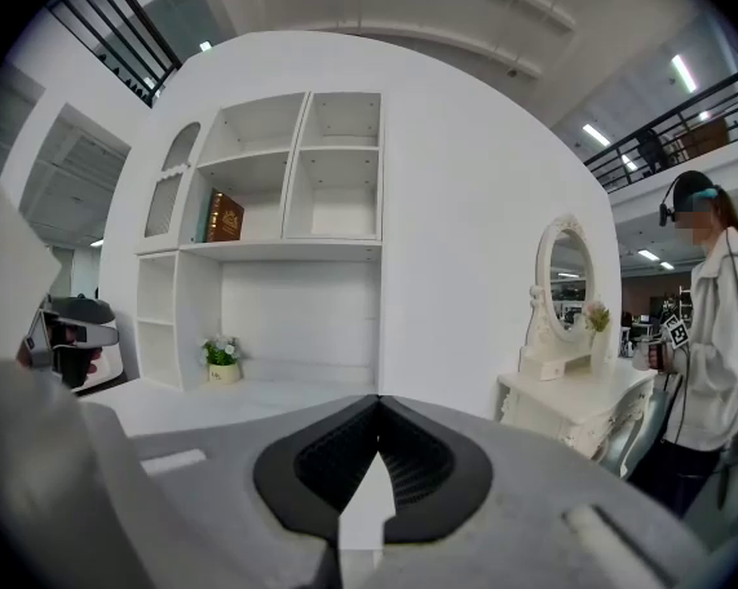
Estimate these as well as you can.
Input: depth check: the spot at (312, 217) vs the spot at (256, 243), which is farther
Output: The spot at (312, 217).
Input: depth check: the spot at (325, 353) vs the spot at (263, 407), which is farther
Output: The spot at (325, 353).
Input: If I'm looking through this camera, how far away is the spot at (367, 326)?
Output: 76.6 centimeters.
